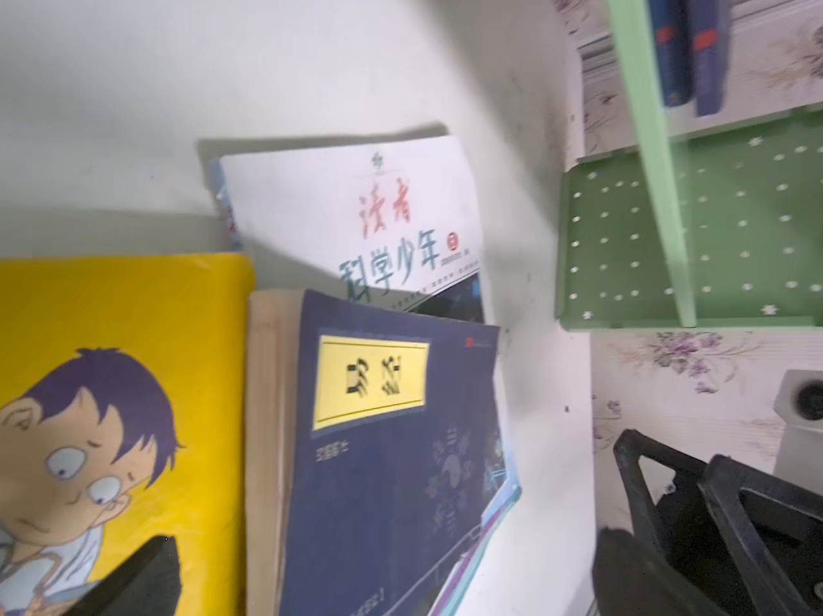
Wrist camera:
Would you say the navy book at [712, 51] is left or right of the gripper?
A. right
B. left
A. right
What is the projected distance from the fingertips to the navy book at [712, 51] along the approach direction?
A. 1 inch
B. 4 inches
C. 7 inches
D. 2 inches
B. 4 inches
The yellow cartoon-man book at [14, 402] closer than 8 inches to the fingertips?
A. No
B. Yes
B. Yes
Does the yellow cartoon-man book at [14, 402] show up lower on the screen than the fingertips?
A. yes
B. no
B. no
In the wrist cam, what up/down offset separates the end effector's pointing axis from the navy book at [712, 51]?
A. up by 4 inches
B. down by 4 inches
A. up by 4 inches
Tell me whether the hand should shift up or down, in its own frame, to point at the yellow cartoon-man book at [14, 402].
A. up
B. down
A. up
